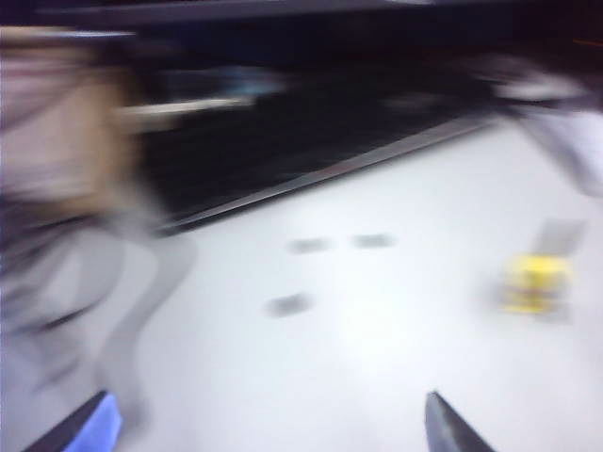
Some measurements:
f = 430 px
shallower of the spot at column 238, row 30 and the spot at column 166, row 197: spot at column 166, row 197
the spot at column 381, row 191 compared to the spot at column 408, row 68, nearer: spot at column 381, row 191
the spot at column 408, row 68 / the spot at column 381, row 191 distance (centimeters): 19.1
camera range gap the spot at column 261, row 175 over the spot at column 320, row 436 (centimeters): 13.6
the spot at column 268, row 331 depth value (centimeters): 31.1
